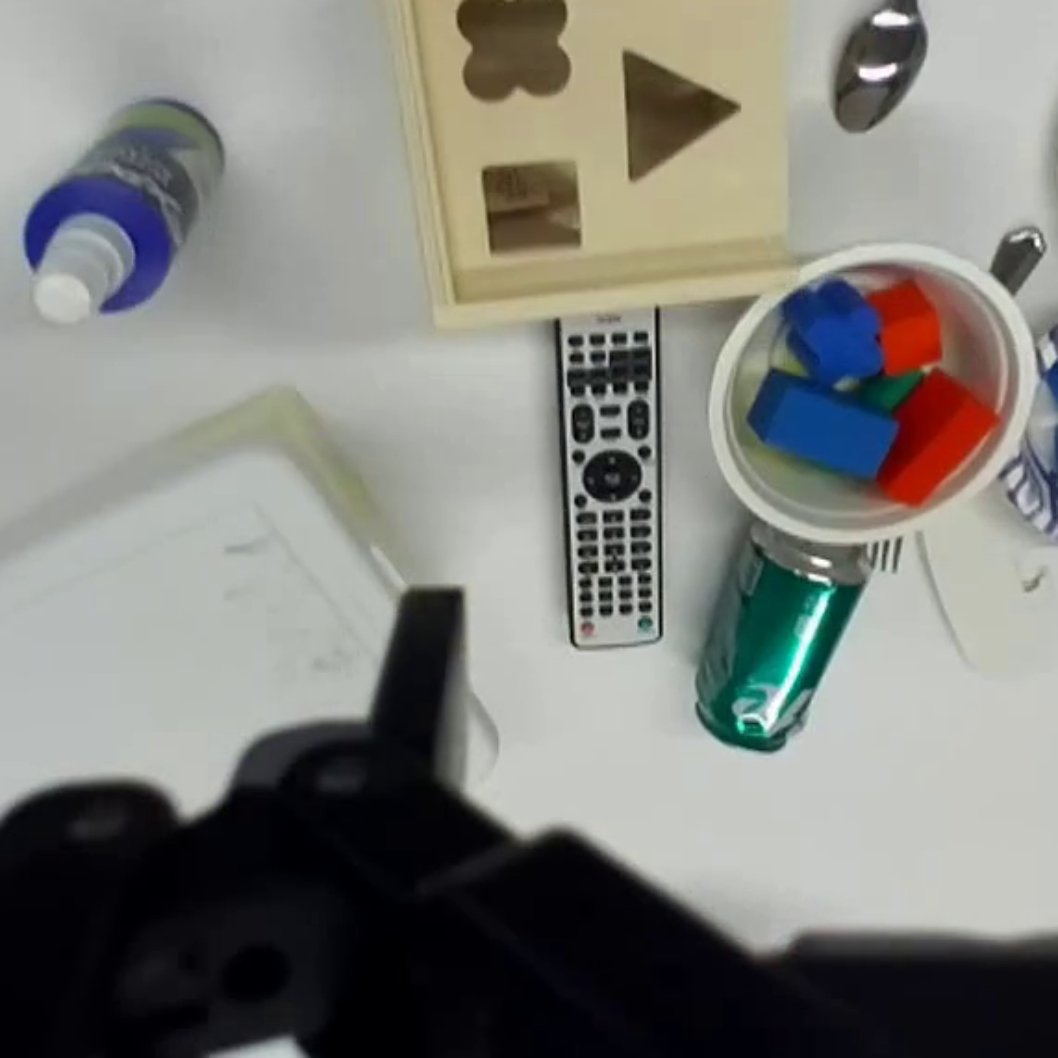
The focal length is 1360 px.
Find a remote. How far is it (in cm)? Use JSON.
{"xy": [608, 343], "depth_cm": 64.8}
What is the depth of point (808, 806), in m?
0.818
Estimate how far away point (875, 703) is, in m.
0.788
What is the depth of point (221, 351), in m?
0.649
